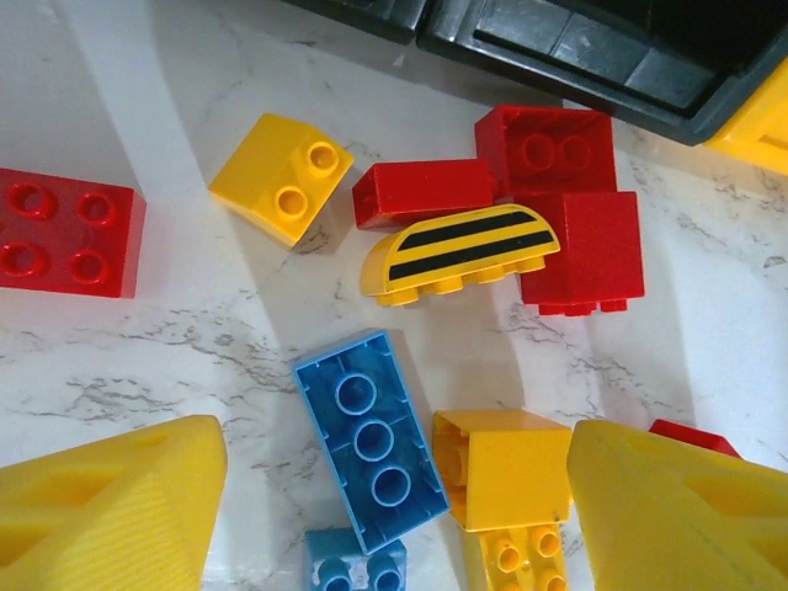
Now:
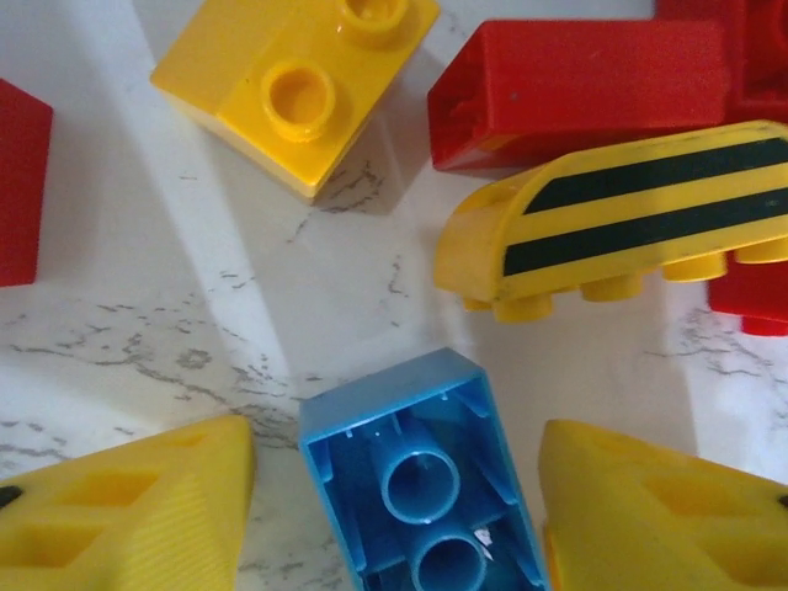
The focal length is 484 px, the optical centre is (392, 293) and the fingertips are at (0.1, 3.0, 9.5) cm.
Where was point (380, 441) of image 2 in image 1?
[333, 379]
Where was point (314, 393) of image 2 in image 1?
[294, 357]
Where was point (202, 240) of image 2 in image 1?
[228, 272]
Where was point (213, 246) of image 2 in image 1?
[234, 275]
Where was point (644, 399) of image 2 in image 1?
[489, 356]
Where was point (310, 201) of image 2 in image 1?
[290, 249]
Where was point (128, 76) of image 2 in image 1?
[188, 184]
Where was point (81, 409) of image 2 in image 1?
[159, 371]
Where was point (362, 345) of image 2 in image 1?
[321, 329]
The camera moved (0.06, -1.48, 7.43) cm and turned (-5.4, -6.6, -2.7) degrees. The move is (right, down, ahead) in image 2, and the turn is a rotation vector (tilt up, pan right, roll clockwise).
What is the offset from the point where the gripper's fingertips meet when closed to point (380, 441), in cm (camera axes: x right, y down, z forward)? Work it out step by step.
In image 1: (333, 379)
Lens distortion: small
Without the rotation = (333, 379) rotated by (5.4, 6.6, 2.7) degrees = (387, 331)
Parallax in y = 331 − 441 = -110 px
Pixels from centre = 331 − 293 = 38 px
Depth = (focal length × move down − pixels from centre × move ahead) ÷ parallax = (484 × (-1.48) − 38 × 7.43) ÷ (-110) = (-716.32 − 282.34) ÷ (-110) = -998.66 ÷ (-110) = 9.1 cm
Right of the camera = (x − centre x) × depth ÷ focal length = (380 − 392) × 9.1 ÷ 484 = -0.2 cm
Down from the camera = (y − centre y) × depth ÷ focal length = (441 − 293) × 9.1 ÷ 484 = 2.8 cm
Offset = (right, down, depth) − fingertips = (-0.2, 2.8, 9.1) − (0.1, 3.0, 9.5) = (-0.3, -0.2, -0.4) cm
Would the fingertips close on that exact spot? yes
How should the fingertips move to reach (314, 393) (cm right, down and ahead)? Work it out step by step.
In image 1: (294, 357)
Lens distortion: small
Without the rotation = (294, 357) rotated by (5.4, 6.6, 2.7) degrees = (350, 307)
Parallax in y = 307 − 393 = -86 px
Pixels from centre = 307 − 293 = 14 px
Depth = (focal length × move down − pixels from centre × move ahead) ÷ parallax = (484 × (-1.48) − 14 × 7.43) ÷ (-86) = (-716.32 − 104.02) ÷ (-86) = -820.34 ÷ (-86) = 9.5 cm
Right of the camera = (x − centre x) × depth ÷ focal length = (314 − 392) × 9.5 ÷ 484 = -1.5 cm
Down from the camera = (y − centre y) × depth ÷ focal length = (393 − 293) × 9.5 ÷ 484 = 2.0 cm
Offset = (right, down, depth) − fingertips = (-1.5, 2.0, 9.5) − (0.1, 3.0, 9.5) = (-1.6, -1.0, 0.0) cm
Would the fingertips close on that exact spot? yes
